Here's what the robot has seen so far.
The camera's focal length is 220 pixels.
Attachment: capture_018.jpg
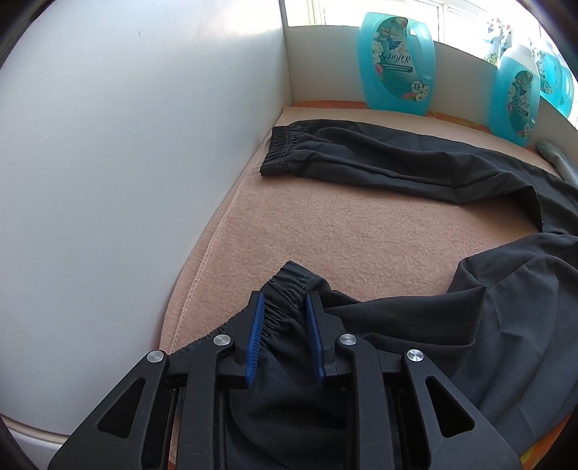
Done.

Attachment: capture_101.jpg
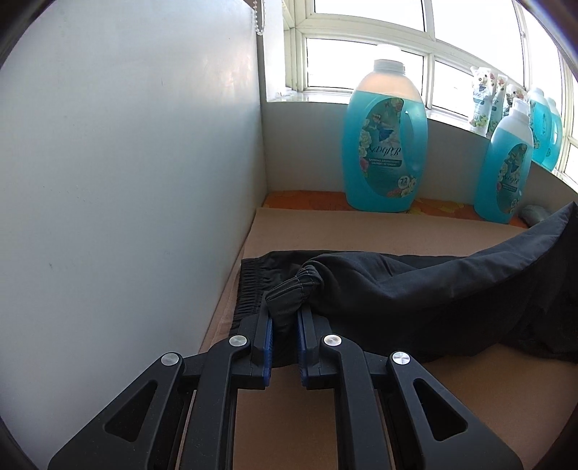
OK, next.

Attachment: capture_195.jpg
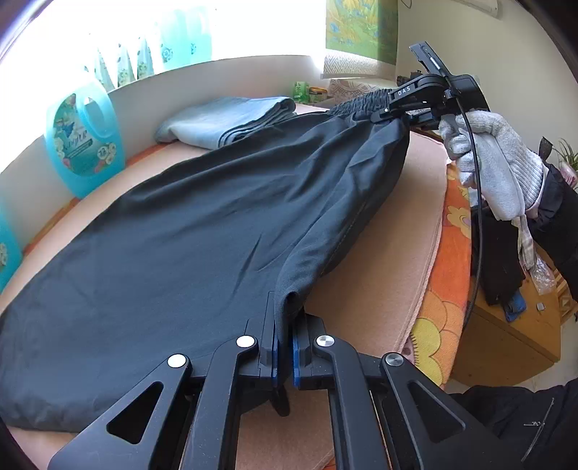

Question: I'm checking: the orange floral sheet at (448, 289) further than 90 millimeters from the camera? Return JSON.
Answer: {"result": true}

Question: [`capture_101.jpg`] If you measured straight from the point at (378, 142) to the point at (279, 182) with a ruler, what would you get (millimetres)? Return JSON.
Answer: {"result_mm": 218}

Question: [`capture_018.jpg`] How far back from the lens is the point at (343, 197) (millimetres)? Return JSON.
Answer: {"result_mm": 183}

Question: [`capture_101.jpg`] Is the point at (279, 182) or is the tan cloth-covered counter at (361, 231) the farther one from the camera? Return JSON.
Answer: {"result": "point at (279, 182)"}

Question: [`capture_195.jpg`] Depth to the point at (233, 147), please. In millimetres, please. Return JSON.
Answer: {"result_mm": 276}

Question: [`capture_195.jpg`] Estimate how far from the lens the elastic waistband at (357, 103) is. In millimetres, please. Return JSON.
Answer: {"result_mm": 294}

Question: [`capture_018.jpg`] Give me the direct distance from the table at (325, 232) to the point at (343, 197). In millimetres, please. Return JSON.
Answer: {"result_mm": 42}

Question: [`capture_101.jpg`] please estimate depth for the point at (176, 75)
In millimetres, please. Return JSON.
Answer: {"result_mm": 121}

